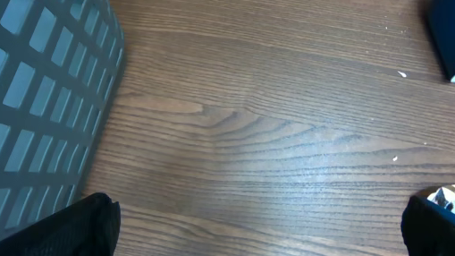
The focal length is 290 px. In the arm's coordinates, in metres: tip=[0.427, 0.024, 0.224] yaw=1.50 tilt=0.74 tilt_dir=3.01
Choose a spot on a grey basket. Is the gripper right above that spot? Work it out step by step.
Grey basket: pixel (45, 34)
Going straight down, the gripper lands at: (240, 198)
Offset right in the image: about -0.126 m
Offset up in the image: about 0.097 m
Image right, in the arm's axes = (cos(yaw), sin(yaw)) = (cos(1.50), sin(1.50)) = (0.071, 0.997)
Image up, in the arm's axes = (-sin(yaw), cos(yaw)) = (-0.997, 0.071)
Move = offset right * image right + offset up * image up = -0.126 * (0.071, 0.997) + 0.097 * (-0.997, 0.071) = (-0.106, -0.119) m
Goal = tip + move = (0.427, 0.024) + (-0.106, -0.119) = (0.321, -0.095) m
Length of the move = sqrt((-0.106)^2 + (-0.119)^2) = 0.159 m
Lined up (within 0.02 m)? 0.159 >= 0.02, so no
